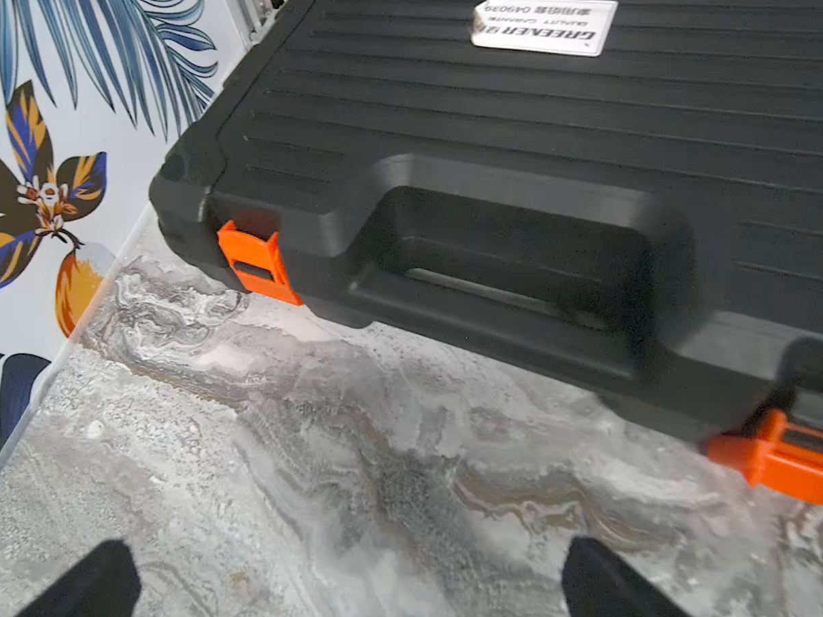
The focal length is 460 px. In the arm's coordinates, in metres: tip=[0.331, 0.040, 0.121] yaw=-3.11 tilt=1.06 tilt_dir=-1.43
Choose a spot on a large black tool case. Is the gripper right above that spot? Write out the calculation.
Large black tool case: pixel (707, 219)
Going straight down, the gripper lands at: (403, 599)
Offset right in the picture ≈ 0.117 m
Offset up in the picture ≈ 0.097 m
Picture right, in the arm's axes = (cos(yaw), sin(yaw)) = (cos(-3.11), sin(-3.11)) = (-1.000, -0.032)
Picture up, in the arm's axes = (-sin(yaw), cos(yaw)) = (0.032, -1.000)
Move = offset right · picture right + offset up · picture up = 0.117 · (-1.000, -0.032) + 0.097 · (0.032, -1.000) = (-0.114, -0.101) m
Target = tip + move = (0.331, 0.040) + (-0.114, -0.101) = (0.217, -0.061) m
Length of the move = √((-0.114)² + (-0.101)²) = 0.152 m
Lined up (within 0.02 m)? 0.152 ≥ 0.02, so no
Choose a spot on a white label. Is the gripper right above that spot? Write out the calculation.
White label: pixel (526, 24)
Going straight down, the gripper lands at: (403, 599)
Offset right in the picture ≈ 0.084 m
Offset up in the picture ≈ 0.225 m
Picture right, in the arm's axes = (cos(yaw), sin(yaw)) = (cos(-3.11), sin(-3.11)) = (-1.000, -0.032)
Picture up, in the arm's axes = (-sin(yaw), cos(yaw)) = (0.032, -1.000)
Move = offset right · picture right + offset up · picture up = 0.084 · (-1.000, -0.032) + 0.225 · (0.032, -1.000) = (-0.077, -0.228) m
Target = tip + move = (0.331, 0.040) + (-0.077, -0.228) = (0.254, -0.188) m
Length of the move = √((-0.077)² + (-0.228)²) = 0.241 m
Lined up (within 0.02 m)? 0.241 ≥ 0.02, so no
